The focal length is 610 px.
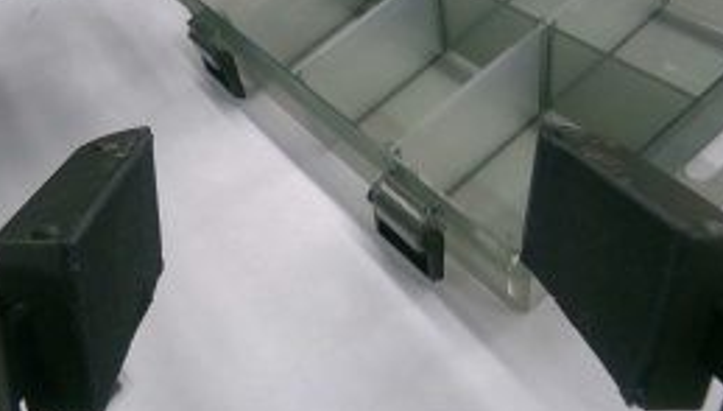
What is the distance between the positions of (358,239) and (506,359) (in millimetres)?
61

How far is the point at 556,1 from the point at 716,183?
0.117 meters

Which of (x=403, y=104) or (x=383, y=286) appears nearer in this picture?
(x=383, y=286)

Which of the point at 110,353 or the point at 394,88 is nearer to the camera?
the point at 110,353

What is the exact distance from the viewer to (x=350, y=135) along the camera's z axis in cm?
18.5

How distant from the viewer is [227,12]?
223 millimetres

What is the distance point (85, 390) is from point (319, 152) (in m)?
0.168

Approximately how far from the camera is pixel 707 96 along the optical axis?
6.33 inches

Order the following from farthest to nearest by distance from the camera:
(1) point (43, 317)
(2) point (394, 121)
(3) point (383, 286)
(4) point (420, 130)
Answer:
(2) point (394, 121)
(3) point (383, 286)
(4) point (420, 130)
(1) point (43, 317)

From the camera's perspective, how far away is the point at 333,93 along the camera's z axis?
0.213 m

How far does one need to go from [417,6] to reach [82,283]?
17.7 centimetres

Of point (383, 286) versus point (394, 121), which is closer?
point (383, 286)

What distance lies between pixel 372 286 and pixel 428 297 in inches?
0.72

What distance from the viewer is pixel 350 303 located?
0.644 ft

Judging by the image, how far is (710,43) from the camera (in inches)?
8.66

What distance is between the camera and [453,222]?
16.1 cm

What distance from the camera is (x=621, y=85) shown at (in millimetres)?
179

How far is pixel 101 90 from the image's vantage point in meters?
0.279

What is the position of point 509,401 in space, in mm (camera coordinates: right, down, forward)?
(40, 53, 172)

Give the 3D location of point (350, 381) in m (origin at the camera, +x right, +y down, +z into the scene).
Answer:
(-0.004, 0.052, 0.183)

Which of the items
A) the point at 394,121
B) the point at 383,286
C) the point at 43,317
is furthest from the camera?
the point at 394,121

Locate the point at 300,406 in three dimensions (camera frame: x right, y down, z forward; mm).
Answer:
(-19, 60, 182)

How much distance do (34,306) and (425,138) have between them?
0.425 ft
